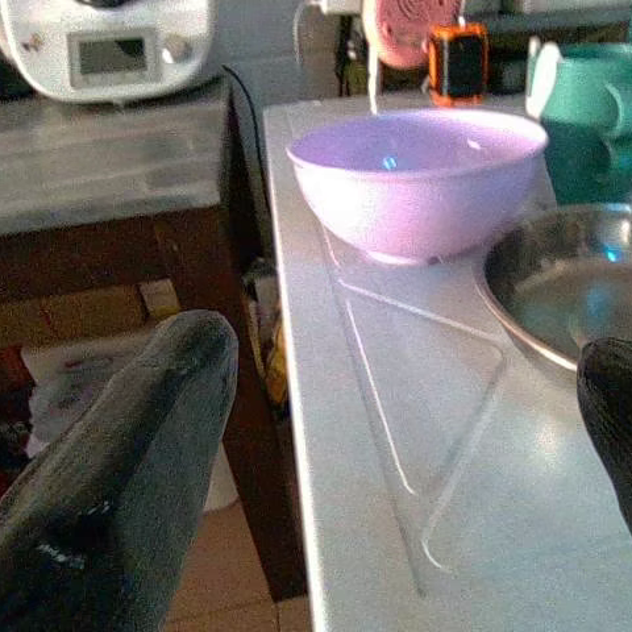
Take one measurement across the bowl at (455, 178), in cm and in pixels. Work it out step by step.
Real size ≈ 12.2 cm
Opposite edges: (309, 204), (541, 163)
Size in pixels = √((541 − 309)² + (204 − 163)²) = 236 px
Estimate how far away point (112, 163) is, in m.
0.523
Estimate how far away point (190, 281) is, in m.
0.510
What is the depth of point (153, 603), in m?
0.068
